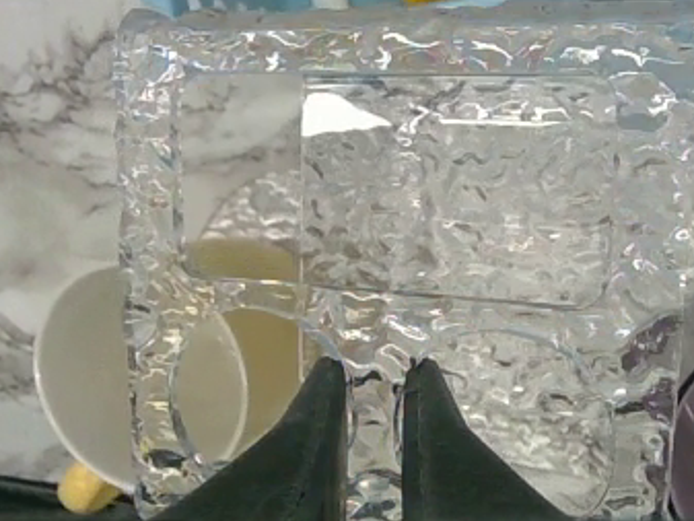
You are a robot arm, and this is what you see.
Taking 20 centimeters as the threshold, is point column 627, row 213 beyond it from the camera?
No.

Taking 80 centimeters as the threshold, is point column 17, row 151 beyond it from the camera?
No.

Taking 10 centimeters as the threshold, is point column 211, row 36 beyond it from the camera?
Yes.

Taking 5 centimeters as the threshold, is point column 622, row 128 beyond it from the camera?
Yes.

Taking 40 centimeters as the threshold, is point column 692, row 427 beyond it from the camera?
No.

